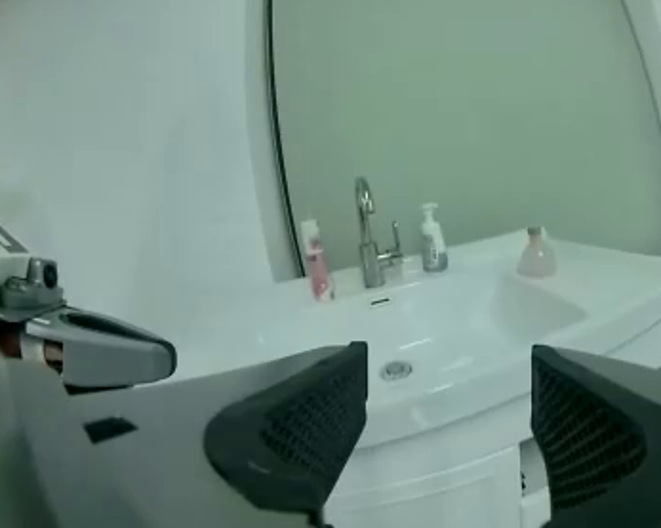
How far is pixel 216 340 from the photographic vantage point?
65.4cm

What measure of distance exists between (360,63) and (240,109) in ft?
1.304

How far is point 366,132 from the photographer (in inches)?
32.51

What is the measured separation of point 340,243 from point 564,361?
0.829 metres

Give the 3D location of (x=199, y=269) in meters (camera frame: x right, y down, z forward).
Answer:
(-0.361, 0.023, 0.832)

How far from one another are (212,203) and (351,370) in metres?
0.781

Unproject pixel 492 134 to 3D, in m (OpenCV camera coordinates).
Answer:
(0.511, -0.421, 0.769)

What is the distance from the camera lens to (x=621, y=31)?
0.559m

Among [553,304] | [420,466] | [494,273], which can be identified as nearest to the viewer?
[420,466]

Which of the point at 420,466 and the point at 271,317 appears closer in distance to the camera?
the point at 420,466

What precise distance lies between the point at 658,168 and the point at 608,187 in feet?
1.229

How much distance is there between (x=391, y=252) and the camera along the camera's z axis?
0.707 metres

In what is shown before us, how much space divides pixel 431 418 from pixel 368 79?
89.7 centimetres

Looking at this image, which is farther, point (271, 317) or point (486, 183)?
point (486, 183)

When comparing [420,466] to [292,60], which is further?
[292,60]

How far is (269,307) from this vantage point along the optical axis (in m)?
0.732

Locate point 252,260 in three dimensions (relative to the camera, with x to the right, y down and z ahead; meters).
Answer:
(-0.207, -0.007, 0.809)

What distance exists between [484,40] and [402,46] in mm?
307

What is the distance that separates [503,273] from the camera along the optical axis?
0.590 m

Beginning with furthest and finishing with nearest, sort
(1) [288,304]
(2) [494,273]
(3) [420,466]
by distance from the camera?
1. (1) [288,304]
2. (2) [494,273]
3. (3) [420,466]

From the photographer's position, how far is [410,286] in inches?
26.13

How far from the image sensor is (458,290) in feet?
2.096

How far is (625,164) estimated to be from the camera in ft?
2.301
